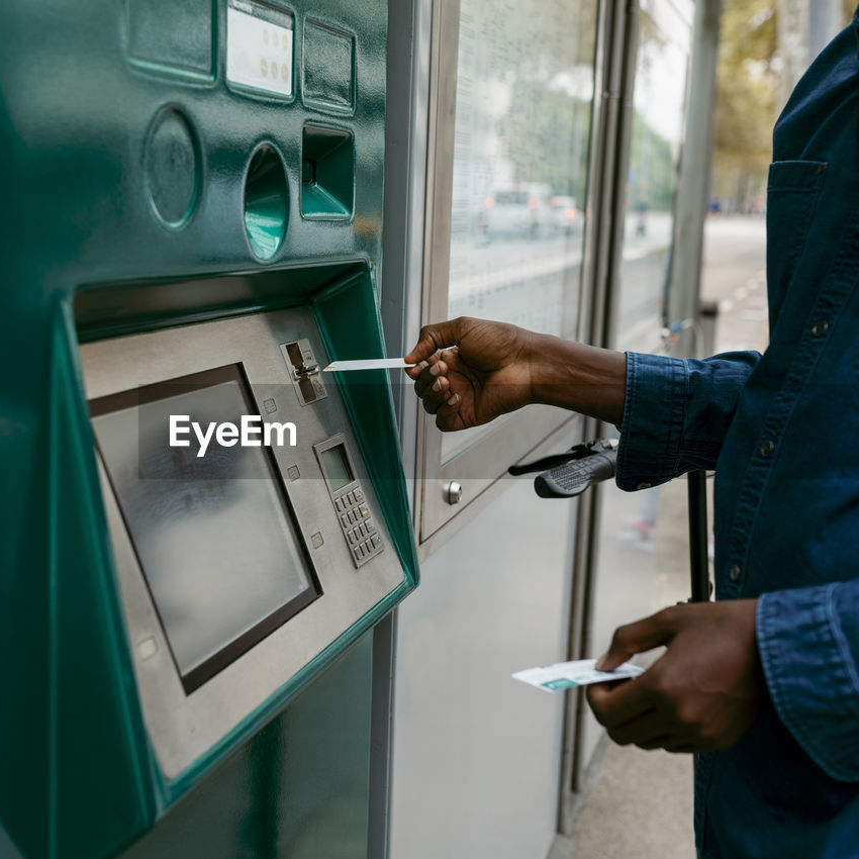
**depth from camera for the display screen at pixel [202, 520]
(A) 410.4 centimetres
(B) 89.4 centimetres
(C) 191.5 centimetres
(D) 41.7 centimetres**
(B)

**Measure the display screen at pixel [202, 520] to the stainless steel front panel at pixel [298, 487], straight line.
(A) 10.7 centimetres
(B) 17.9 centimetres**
(A)

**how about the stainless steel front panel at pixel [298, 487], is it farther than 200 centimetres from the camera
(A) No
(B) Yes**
(A)

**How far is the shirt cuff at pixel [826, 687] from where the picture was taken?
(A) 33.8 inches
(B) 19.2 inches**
(A)

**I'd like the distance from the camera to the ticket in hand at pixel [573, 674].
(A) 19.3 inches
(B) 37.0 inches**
(B)

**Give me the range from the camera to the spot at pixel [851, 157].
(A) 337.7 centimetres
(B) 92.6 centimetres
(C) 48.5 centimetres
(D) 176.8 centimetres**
(B)

